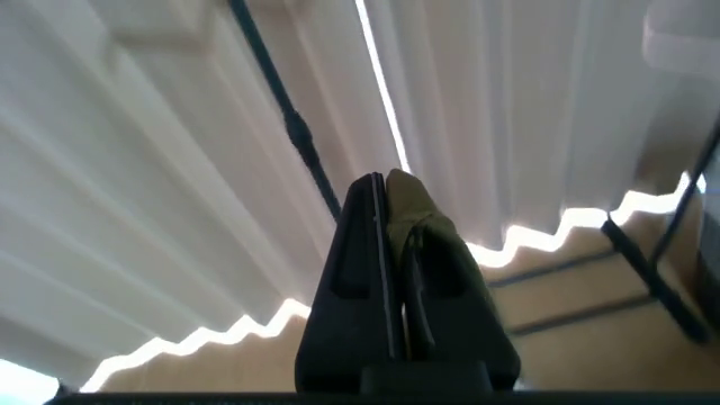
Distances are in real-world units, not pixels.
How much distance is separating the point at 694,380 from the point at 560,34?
2.836 feet

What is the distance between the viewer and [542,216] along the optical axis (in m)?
1.102

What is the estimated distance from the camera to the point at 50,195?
0.788m

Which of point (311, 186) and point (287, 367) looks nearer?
point (311, 186)

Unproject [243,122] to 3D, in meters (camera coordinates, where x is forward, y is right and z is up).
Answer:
(0.740, -0.231, 0.163)

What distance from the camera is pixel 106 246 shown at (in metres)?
0.918

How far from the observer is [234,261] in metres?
1.065

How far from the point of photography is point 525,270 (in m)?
1.143

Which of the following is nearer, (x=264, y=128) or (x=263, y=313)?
(x=264, y=128)

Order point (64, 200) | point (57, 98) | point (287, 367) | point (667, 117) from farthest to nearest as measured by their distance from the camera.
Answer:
point (287, 367)
point (667, 117)
point (64, 200)
point (57, 98)

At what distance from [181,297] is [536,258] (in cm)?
111.9

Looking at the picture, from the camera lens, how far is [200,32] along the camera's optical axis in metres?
0.600

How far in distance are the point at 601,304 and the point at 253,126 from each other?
103.4 cm

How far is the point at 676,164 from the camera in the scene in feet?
3.388

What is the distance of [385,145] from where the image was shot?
0.812 m

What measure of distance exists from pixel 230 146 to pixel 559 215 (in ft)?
3.117

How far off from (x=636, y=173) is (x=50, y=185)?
58.07 inches

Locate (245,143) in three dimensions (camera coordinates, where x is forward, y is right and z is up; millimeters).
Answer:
(771, -236, 124)

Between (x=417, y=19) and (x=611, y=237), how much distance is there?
928mm

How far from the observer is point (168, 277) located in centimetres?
104.0

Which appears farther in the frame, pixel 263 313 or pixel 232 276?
pixel 263 313

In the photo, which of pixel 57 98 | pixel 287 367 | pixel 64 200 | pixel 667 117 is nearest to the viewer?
pixel 57 98

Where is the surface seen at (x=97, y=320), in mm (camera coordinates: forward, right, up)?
(1150, -828, -375)
